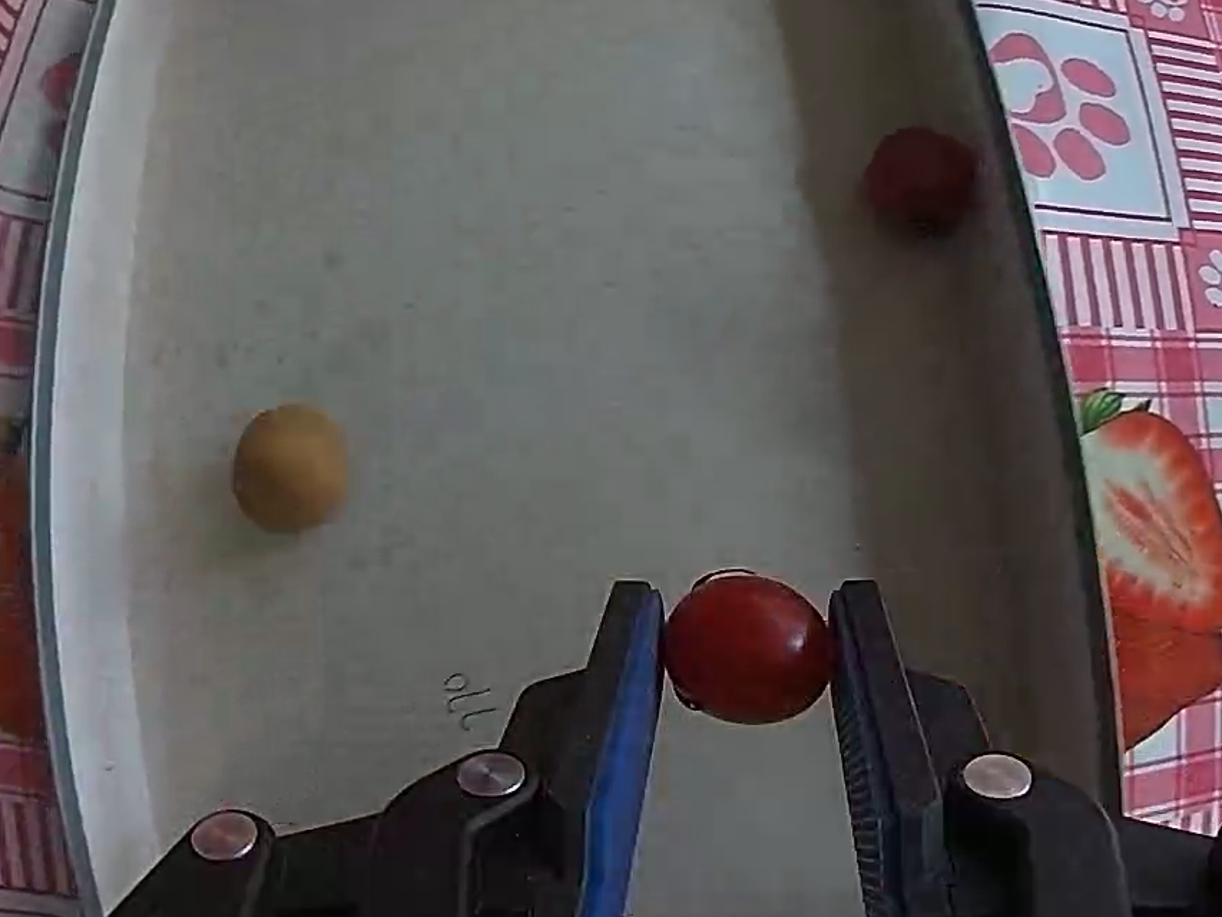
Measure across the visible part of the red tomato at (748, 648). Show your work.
Physical size ~ 1.9 cm
Endpoints: (725, 720), (772, 578)
Size in the image = sqrt((772 - 725)**2 + (720 - 578)**2) = 150 px
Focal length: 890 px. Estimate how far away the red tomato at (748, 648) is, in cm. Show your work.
Depth = focal length * physical size / size in the image = 890 * 1.9 / 150 = 11.3 cm
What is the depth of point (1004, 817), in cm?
6.8
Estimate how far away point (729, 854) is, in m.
0.166
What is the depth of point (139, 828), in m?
0.145
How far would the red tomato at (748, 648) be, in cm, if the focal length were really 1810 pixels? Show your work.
Depth = focal length * physical size / size in the image = 1810 * 1.9 / 150 = 22.9 cm
